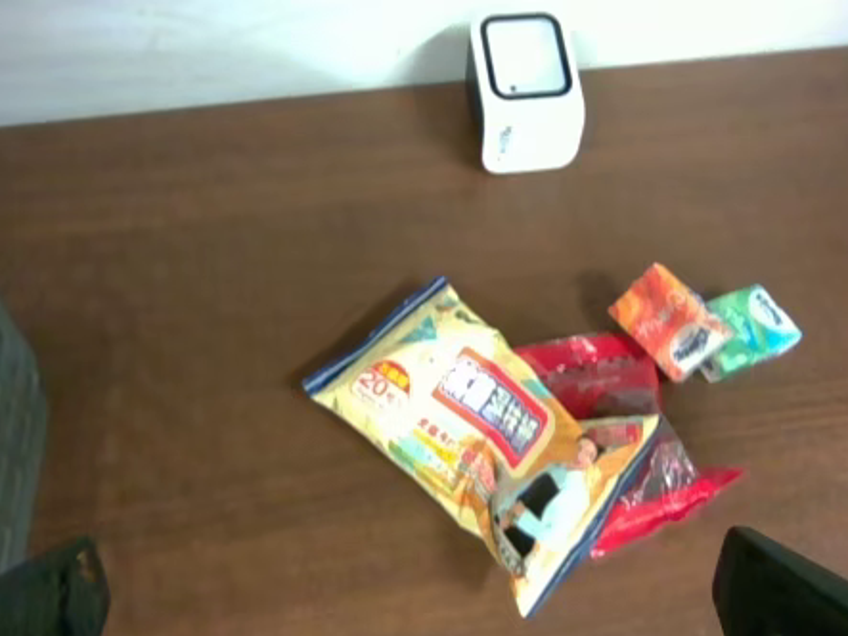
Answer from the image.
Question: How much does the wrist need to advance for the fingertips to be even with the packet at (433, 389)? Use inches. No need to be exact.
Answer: In the pointing direction, the distance still to close between the jaws and the packet at (433, 389) is 11 in.

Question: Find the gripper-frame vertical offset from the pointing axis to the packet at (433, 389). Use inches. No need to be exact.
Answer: The gripper's vertical error to the packet at (433, 389), expressed in its own frame, is 5 in down.

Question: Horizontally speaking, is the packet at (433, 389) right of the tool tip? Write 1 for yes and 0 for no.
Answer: 1

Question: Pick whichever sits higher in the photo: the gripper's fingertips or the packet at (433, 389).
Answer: The packet at (433, 389) is higher in the photo.

